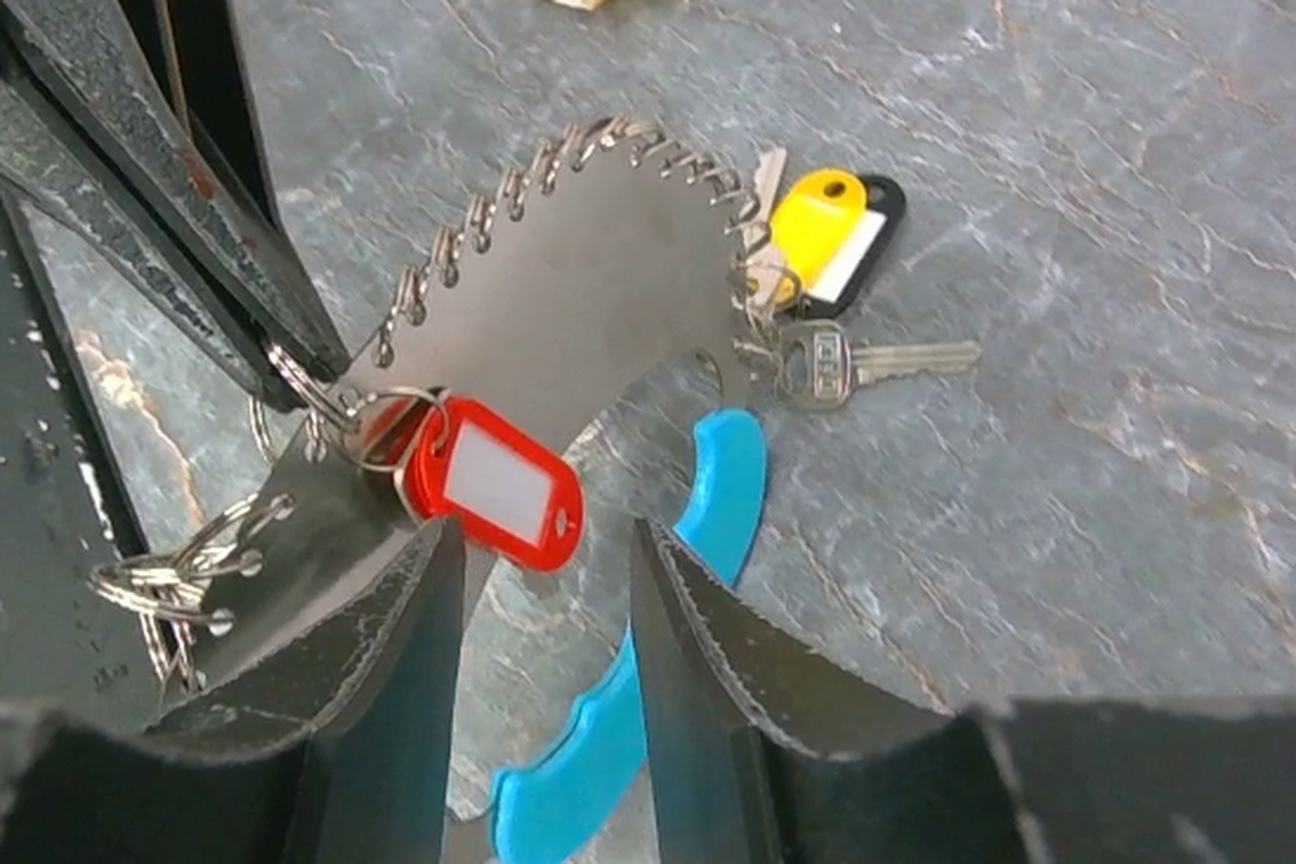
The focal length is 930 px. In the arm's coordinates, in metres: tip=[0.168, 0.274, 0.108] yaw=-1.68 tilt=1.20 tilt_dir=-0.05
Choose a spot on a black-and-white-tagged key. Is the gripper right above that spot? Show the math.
Black-and-white-tagged key: at (825, 369)
Going straight down, the gripper lands at: (566, 561)
Offset right in the image ≈ 0.059 m
Offset up in the image ≈ 0.060 m
Image right, in the arm's axes = (cos(yaw), sin(yaw)) = (cos(-1.68), sin(-1.68)) = (-0.109, -0.994)
Image up, in the arm's axes = (-sin(yaw), cos(yaw)) = (0.994, -0.109)
Move = offset right × image right + offset up × image up = 0.059 × (-0.109, -0.994) + 0.060 × (0.994, -0.109) = (0.053, -0.065) m
New position = tip + move = (0.168, 0.274) + (0.053, -0.065) = (0.221, 0.209) m
Length of the move = √(0.053² + (-0.065)²) = 0.084 m
Lined up (within 0.02 m)? 0.084 ≥ 0.02, so no
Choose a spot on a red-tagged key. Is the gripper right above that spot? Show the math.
Red-tagged key: at (473, 468)
Going straight down, the gripper lands at: (566, 561)
Offset right in the image ≈ -0.012 m
Offset up in the image ≈ 0.012 m
Image right, in the arm's axes = (cos(yaw), sin(yaw)) = (cos(-1.68), sin(-1.68)) = (-0.109, -0.994)
Image up, in the arm's axes = (-sin(yaw), cos(yaw)) = (0.994, -0.109)
Move = offset right × image right + offset up × image up = -0.012 × (-0.109, -0.994) + 0.012 × (0.994, -0.109) = (0.013, 0.011) m
New position = tip + move = (0.168, 0.274) + (0.013, 0.011) = (0.181, 0.285) m
Length of the move = √(0.013² + 0.011²) = 0.017 m
Lined up (within 0.02 m)? 0.017 < 0.02, so yes
